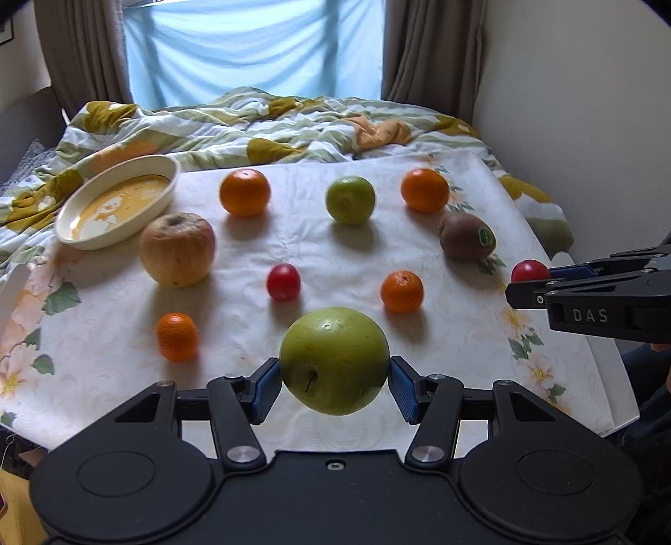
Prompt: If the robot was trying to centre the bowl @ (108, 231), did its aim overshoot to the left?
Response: No

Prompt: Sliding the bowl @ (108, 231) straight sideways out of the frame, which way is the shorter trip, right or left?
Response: Left

